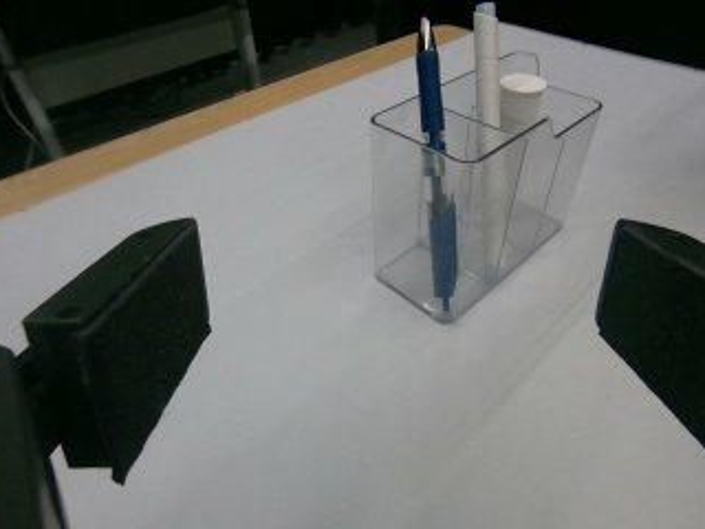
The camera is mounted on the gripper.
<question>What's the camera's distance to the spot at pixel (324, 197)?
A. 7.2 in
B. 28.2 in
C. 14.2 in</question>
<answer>C</answer>
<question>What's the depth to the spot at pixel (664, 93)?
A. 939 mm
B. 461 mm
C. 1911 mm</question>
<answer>B</answer>
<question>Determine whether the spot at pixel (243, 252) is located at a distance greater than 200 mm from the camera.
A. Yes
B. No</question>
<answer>A</answer>
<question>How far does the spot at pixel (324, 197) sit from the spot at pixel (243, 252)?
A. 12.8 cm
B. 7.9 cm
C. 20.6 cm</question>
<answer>B</answer>
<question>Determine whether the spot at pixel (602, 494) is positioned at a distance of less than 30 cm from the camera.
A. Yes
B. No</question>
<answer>A</answer>
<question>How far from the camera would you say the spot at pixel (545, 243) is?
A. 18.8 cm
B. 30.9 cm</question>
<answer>B</answer>
